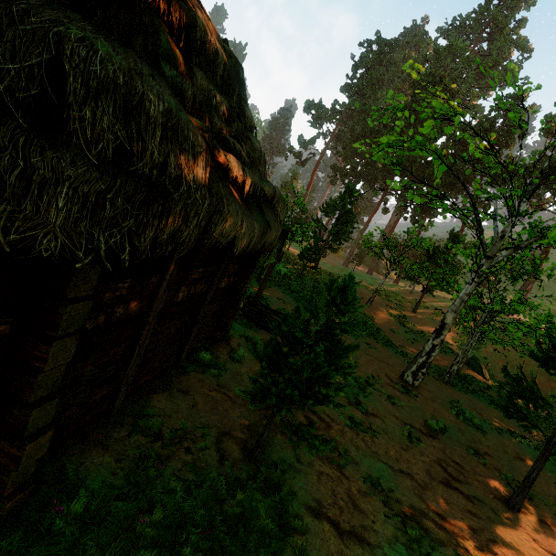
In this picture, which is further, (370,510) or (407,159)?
(407,159)

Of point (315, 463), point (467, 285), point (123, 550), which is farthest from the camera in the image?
point (467, 285)

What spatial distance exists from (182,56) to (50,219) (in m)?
3.25

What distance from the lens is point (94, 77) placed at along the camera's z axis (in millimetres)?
2026

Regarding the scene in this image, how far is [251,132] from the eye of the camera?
6894mm

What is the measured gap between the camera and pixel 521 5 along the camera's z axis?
4958cm

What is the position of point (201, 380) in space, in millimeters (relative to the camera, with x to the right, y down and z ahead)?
(-1758, 2372, 6710)

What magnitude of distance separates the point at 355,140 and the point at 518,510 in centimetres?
4916

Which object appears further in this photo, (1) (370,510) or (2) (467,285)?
(2) (467,285)

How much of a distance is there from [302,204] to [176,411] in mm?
13611

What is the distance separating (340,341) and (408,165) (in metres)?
44.5

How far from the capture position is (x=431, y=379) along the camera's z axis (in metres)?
14.2

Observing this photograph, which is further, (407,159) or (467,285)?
(407,159)

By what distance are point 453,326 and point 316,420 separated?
26.2 m

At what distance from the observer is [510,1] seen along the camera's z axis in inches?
1966

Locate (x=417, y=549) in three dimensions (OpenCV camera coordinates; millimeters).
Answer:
(2433, 4727, 5027)

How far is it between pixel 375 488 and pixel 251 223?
6018 mm

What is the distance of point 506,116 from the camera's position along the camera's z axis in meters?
41.6

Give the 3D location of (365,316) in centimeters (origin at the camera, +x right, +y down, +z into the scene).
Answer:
(651, 289, 2174)

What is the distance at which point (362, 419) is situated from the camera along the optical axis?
870cm

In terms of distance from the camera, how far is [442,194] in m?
12.2

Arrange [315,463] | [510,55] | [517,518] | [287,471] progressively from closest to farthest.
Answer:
[287,471]
[315,463]
[517,518]
[510,55]

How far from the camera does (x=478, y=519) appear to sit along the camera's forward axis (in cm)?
660
